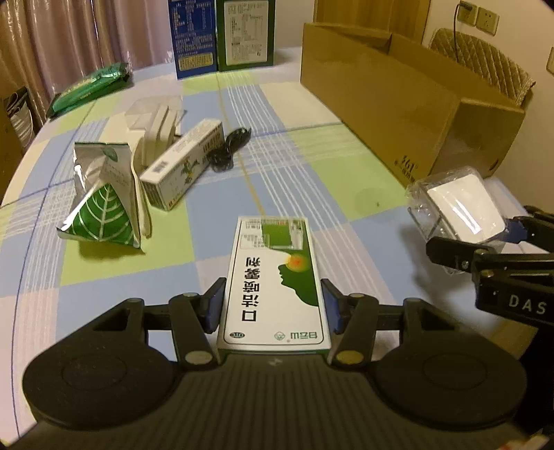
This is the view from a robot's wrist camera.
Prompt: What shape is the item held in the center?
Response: It is rectangular.

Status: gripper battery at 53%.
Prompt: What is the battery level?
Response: 53%

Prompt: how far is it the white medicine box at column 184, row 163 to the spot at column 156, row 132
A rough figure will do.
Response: Approximately 5 cm

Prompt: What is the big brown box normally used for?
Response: It is used for storing or shipping things.

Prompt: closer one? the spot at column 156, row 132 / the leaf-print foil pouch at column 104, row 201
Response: The leaf-print foil pouch

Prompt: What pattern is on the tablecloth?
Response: Pastel blue and green stripes

